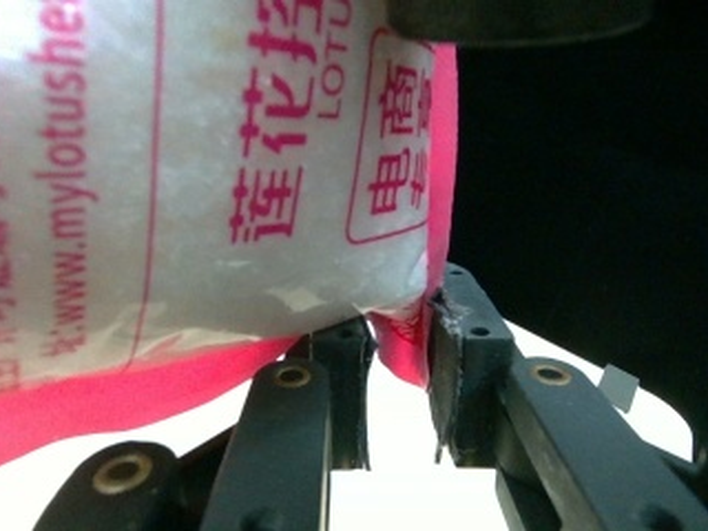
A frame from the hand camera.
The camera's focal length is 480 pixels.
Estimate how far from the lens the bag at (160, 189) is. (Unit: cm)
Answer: 5.5 cm, roughly.
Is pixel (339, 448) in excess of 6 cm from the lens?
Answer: yes
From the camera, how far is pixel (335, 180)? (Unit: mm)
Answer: The depth is 67 mm.
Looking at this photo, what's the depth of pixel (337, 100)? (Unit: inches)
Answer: About 2.4 in from the camera.
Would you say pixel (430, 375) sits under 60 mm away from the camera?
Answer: no
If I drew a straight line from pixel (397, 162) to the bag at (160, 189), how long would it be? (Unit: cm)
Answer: Somewhere around 3.4 cm.
